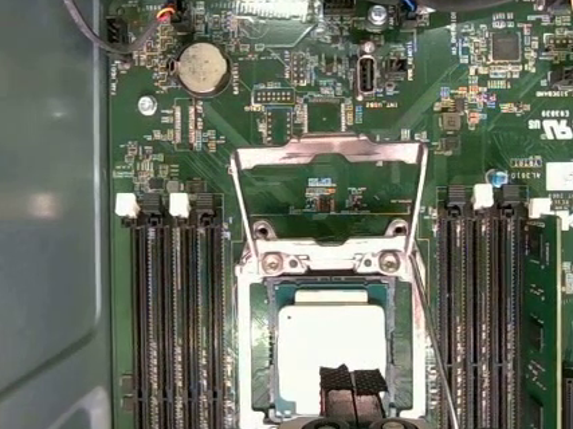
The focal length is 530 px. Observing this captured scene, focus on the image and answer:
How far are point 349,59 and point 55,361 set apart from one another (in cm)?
15.5

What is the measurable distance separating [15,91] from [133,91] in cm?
6.4

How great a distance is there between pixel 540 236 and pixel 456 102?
6.2 cm

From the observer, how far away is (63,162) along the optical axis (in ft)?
0.625

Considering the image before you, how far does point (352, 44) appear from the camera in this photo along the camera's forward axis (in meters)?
0.212

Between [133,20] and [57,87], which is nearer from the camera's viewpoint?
[57,87]

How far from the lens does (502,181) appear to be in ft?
0.661

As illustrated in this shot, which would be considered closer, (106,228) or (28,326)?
(28,326)

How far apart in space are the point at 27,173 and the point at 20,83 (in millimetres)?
27

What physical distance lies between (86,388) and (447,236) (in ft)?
0.498

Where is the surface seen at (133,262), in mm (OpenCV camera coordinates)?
(-61, 19, 220)

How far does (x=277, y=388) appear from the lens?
0.219m

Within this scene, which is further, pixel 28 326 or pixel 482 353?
pixel 482 353

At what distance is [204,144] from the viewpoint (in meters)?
0.218

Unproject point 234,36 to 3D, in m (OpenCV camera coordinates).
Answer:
(-0.021, -0.073, 0.215)

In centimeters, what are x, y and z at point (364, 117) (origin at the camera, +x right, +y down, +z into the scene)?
(3.2, -4.0, 21.3)

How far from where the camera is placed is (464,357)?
0.214 meters

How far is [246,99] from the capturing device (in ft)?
0.708

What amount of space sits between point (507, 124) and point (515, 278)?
0.204ft

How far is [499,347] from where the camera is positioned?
212 mm

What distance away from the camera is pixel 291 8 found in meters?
0.212
